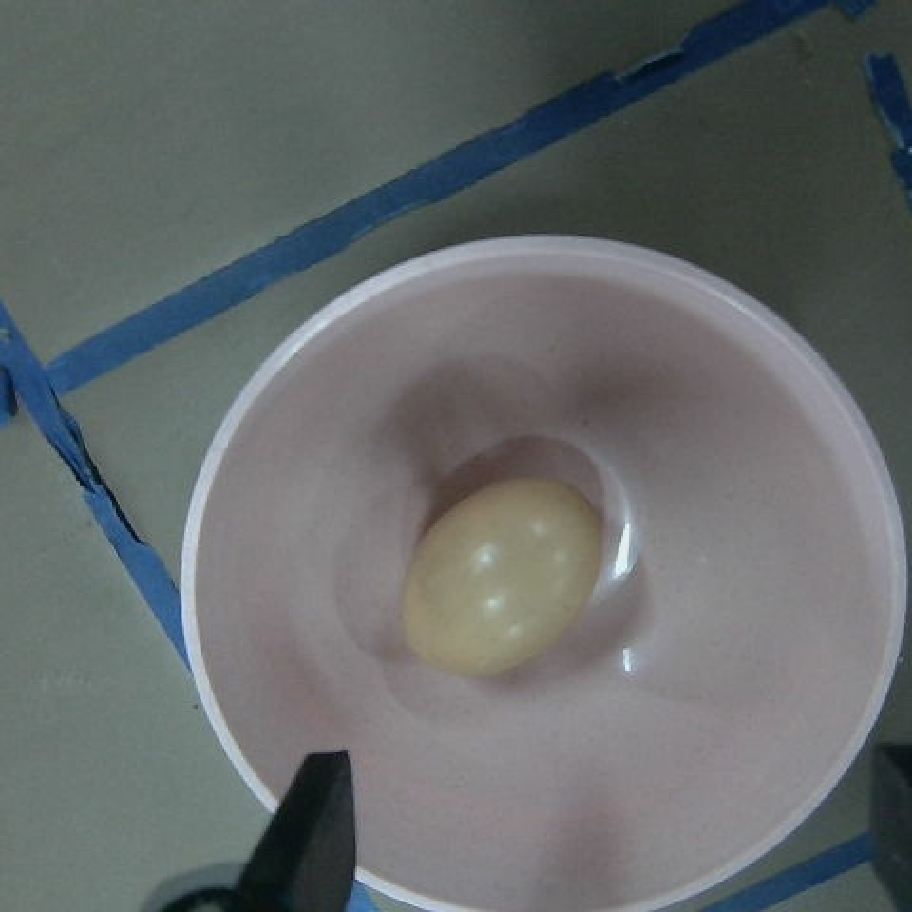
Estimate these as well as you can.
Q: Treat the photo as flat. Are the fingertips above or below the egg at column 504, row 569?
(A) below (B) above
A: (A) below
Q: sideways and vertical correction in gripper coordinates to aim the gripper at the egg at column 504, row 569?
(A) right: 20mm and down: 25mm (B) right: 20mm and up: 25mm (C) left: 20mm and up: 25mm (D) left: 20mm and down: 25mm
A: (C) left: 20mm and up: 25mm
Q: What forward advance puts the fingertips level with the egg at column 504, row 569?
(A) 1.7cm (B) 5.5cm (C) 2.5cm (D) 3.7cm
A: (B) 5.5cm
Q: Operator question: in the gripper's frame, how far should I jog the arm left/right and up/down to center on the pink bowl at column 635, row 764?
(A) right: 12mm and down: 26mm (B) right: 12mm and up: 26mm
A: (A) right: 12mm and down: 26mm
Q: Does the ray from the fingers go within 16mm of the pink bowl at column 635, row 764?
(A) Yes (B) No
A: (B) No
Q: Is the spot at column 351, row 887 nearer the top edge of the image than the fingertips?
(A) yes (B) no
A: (B) no
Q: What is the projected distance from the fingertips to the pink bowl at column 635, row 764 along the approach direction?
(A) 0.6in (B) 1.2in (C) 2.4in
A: (C) 2.4in
